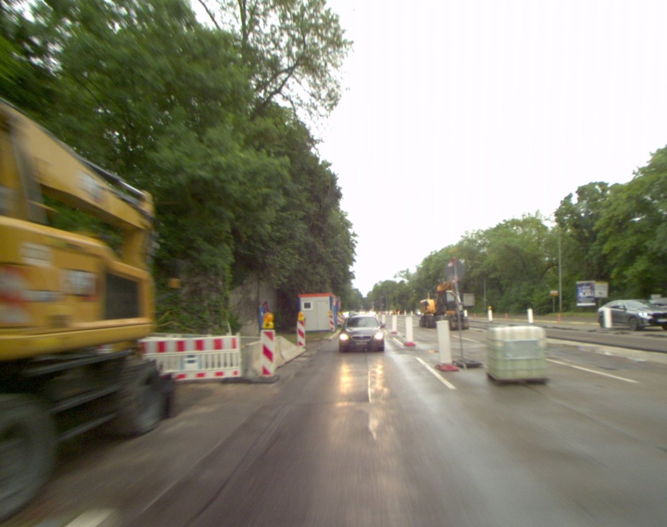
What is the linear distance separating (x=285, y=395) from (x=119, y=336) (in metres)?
4.32

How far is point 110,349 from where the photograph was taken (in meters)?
5.49

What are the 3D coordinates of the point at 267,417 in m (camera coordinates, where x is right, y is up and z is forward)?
(-1.04, -2.51, 7.39)

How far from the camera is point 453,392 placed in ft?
30.5

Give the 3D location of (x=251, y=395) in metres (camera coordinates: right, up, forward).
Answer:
(-1.64, -2.75, 9.44)

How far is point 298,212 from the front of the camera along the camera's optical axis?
28884 mm

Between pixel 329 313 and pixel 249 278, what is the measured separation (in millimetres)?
8014

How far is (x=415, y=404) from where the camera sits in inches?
322

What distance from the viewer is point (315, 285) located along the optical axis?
41.3 metres

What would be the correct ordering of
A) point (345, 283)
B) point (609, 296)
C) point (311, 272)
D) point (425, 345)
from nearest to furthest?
point (425, 345), point (311, 272), point (609, 296), point (345, 283)

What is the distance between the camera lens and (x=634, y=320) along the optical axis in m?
23.2

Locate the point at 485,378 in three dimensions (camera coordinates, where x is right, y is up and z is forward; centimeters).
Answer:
(380, -284, 1092)

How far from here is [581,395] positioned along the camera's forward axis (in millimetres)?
8199

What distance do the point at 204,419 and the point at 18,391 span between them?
12.6 ft

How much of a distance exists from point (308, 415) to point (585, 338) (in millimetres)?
18550

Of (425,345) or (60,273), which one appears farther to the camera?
(425,345)

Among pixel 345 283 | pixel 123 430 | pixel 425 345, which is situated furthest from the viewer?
pixel 345 283

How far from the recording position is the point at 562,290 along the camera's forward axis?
53817mm

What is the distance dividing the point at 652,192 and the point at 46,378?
4315 cm

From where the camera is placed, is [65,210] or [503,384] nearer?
[65,210]

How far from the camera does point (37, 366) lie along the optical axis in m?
4.27

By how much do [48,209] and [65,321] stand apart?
2.60 metres

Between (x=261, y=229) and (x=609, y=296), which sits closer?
(x=261, y=229)
